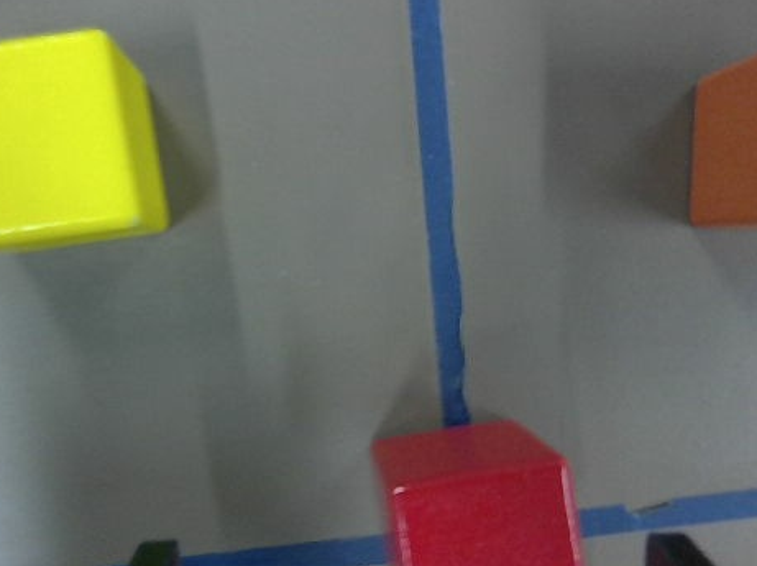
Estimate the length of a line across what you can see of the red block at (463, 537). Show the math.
True size ≈ 5.0 cm
Opposite edges: (393, 551), (577, 517)
Size in pixels = √((577 - 393)² + (551 - 517)²) = 187 px
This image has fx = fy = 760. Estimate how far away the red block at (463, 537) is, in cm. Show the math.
Distance from the camera = focal length × true size / size in pixels = 760 × 5.0 / 187 = 20.3 cm
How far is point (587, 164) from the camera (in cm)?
25.9
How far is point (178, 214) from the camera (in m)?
0.249
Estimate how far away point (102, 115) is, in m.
0.196
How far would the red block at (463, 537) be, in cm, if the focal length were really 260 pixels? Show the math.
Distance from the camera = focal length × true size / size in pixels = 260 × 5.0 / 187 = 7.0 cm
